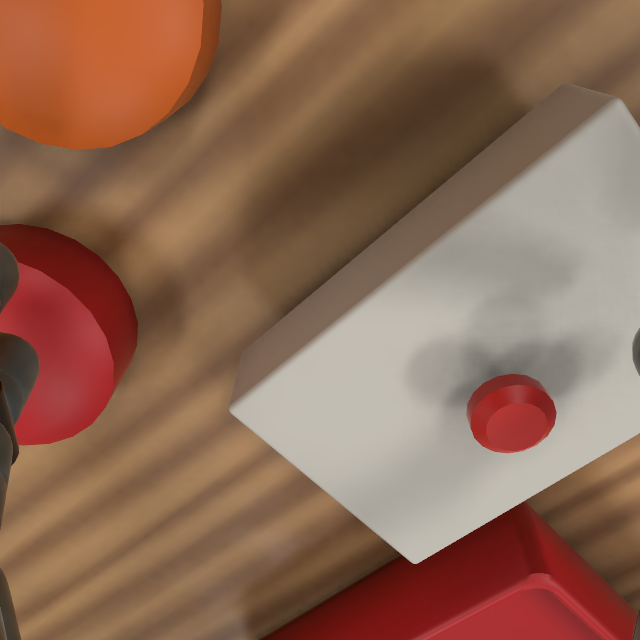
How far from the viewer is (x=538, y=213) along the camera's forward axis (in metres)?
0.14

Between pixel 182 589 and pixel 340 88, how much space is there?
24.2 cm

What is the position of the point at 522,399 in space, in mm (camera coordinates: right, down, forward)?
(50, 20, 145)

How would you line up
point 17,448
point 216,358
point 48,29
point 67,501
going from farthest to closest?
1. point 67,501
2. point 216,358
3. point 48,29
4. point 17,448

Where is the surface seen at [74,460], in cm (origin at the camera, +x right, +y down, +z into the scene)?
(-10.5, 6.0, 25.0)

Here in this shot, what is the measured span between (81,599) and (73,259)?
0.19 meters

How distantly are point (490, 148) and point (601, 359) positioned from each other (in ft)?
0.22

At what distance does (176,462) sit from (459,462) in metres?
0.13

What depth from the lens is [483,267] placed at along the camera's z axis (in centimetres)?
15.0

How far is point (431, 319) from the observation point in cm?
15.7

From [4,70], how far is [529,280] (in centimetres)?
14.3

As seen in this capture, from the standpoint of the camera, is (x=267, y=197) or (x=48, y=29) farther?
(x=267, y=197)

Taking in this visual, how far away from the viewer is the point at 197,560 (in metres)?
0.28

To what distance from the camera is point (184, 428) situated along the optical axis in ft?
0.79

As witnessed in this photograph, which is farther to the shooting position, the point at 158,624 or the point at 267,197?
the point at 158,624

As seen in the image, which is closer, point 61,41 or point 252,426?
point 61,41

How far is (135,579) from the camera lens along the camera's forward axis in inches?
11.18

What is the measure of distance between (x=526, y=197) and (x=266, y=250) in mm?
93

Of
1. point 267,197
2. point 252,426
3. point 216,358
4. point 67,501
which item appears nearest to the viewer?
point 252,426

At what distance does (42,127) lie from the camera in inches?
6.09

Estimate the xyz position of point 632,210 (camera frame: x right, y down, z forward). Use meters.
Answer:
(0.076, -0.027, 0.143)

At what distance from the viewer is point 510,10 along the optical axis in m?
0.17

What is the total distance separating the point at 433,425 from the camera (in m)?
0.17
